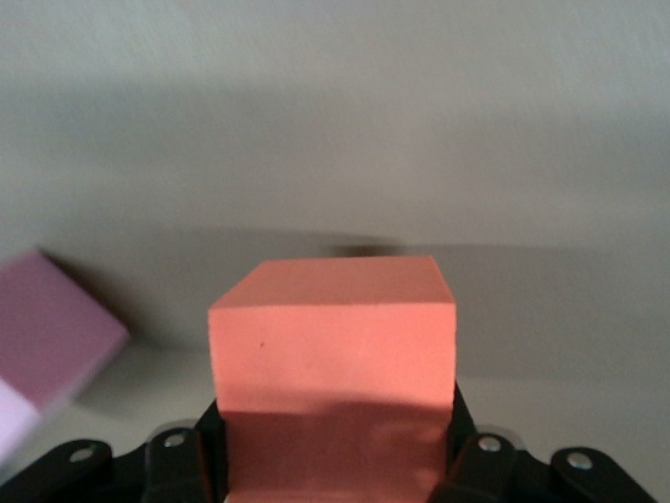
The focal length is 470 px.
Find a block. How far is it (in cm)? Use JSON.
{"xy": [334, 348], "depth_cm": 11.7}
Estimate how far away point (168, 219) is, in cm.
20.8
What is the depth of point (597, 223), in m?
0.192
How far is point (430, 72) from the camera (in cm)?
18.1
